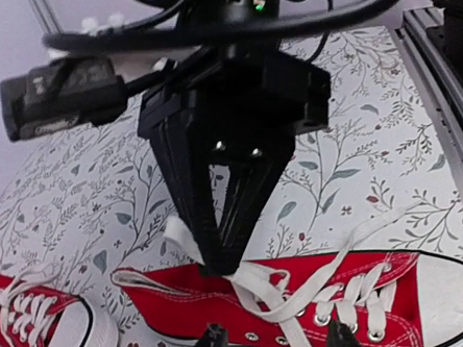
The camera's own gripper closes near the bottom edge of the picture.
Ignoring left-right and up-down, how far ahead of the fingers along the tool axis is the red shoe at (417, 308)? 6.2 centimeters
Looking at the gripper, is the red shoe at (417, 308) off to its left or its right? Right
